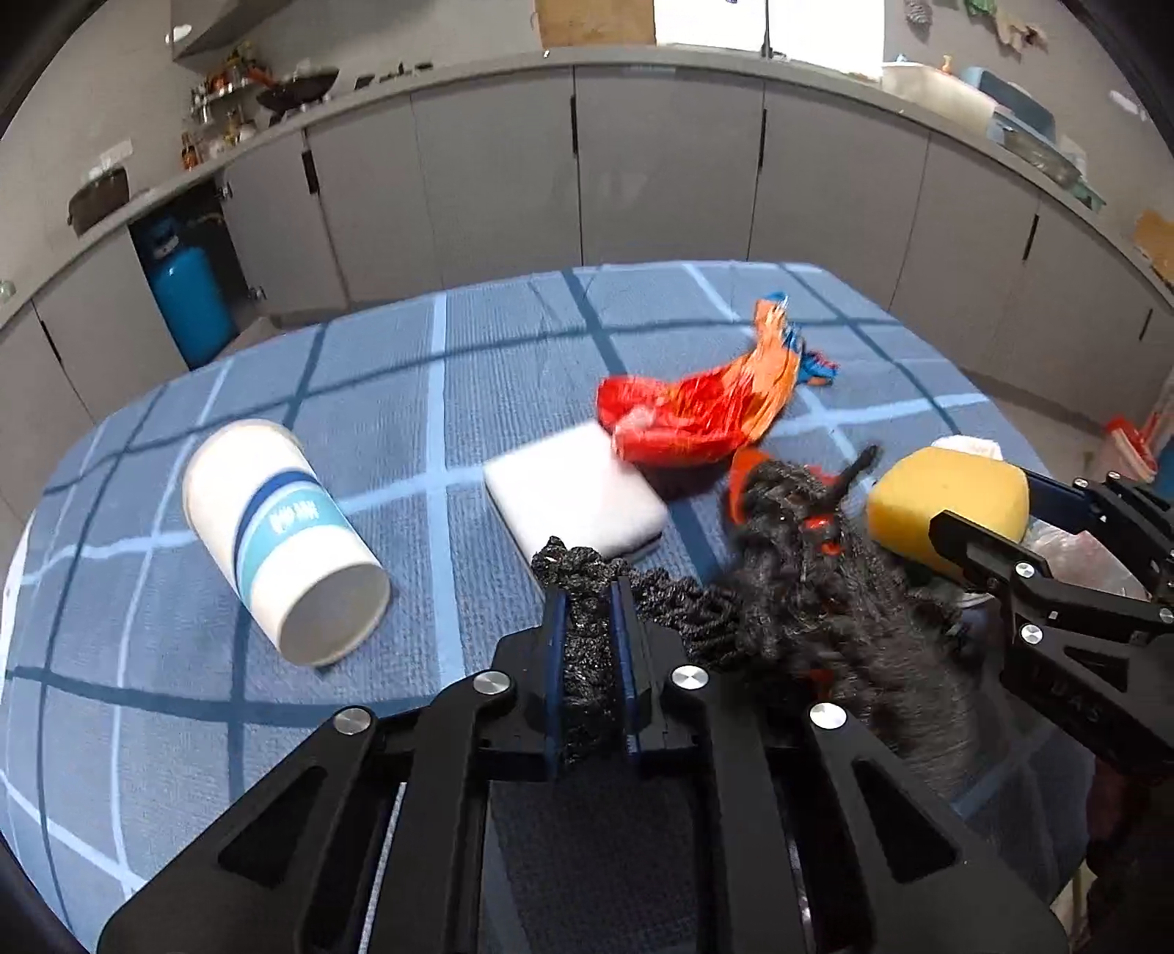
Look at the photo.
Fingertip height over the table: 1.3 inches
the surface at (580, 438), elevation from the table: 1.1 inches
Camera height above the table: 6.1 inches
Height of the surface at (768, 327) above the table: 1.5 inches
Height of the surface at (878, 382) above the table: 0.0 inches
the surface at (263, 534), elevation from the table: 2.0 inches
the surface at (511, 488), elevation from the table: 1.0 inches
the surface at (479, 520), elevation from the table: 0.0 inches
